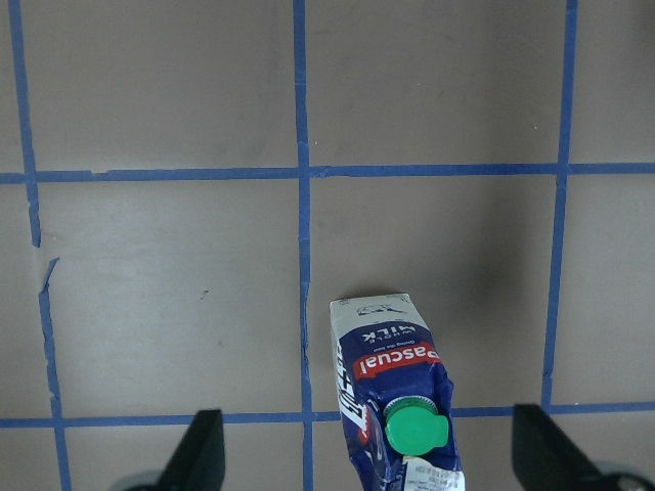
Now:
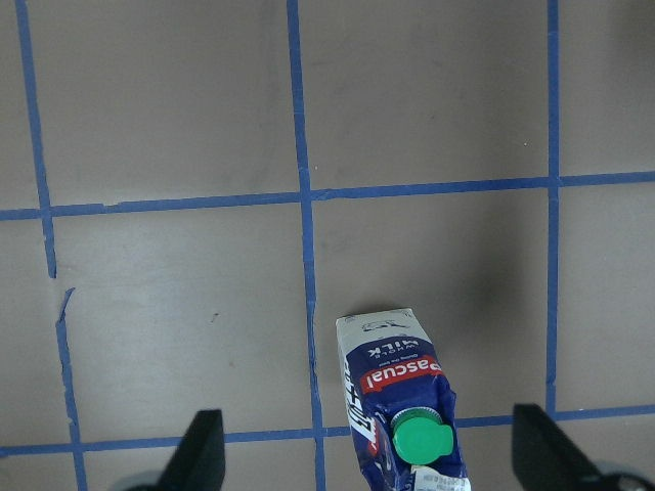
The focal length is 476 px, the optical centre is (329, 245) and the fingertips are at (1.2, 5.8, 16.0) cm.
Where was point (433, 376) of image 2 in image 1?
[430, 364]
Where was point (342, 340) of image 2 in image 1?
[335, 323]
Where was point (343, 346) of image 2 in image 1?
[336, 329]
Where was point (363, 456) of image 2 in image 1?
[353, 444]
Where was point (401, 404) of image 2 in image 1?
[395, 392]
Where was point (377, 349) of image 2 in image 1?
[371, 334]
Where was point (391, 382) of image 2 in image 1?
[386, 368]
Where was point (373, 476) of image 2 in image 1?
[362, 465]
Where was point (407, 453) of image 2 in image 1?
[399, 443]
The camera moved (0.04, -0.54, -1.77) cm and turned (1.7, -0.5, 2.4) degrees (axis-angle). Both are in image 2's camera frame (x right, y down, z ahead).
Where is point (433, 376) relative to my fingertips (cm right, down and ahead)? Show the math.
Match in image 1: (430, 364)
Lens distortion: small
Without the rotation = (430, 364) rotated by (-1.7, 0.5, -2.4) degrees = (440, 375)
Parallax in x = 440 - 433 = 7 px, too small to triangulate
Estimated depth ≈ 29.7 cm
Right of the camera = (x - centre x) × depth / focal length = (433 - 329) × 29.7 / 476 = 6.5 cm
Down from the camera = (y - centre y) × depth / focal length = (376 - 245) × 29.7 / 476 = 8.2 cm
From the fingertips = (right, down, depth) - fingertips = (6.5, 8.2, 29.7) - (1.2, 5.8, 16.0) = (5.3, 2.4, 13.7) cm
Between the fingers? no
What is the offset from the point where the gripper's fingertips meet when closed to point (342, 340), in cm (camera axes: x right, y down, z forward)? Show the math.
Match in image 1: (335, 323)
Lens distortion: small
Without the rotation = (335, 323) rotated by (-1.7, 0.5, -2.4) degrees = (343, 337)
Parallax in y = 337 - 340 = -3 px, too small to triangulate
Estimated depth ≈ 40.9 cm
Right of the camera = (x - centre x) × depth / focal length = (342 - 329) × 40.9 / 476 = 1.1 cm
Down from the camera = (y - centre y) × depth / focal length = (340 - 245) × 40.9 / 476 = 8.2 cm
From the fingertips = (right, down, depth) - fingertips = (1.1, 8.2, 40.9) - (1.2, 5.8, 16.0) = (-0.1, 2.4, 24.9) cm
Between the fingers? no
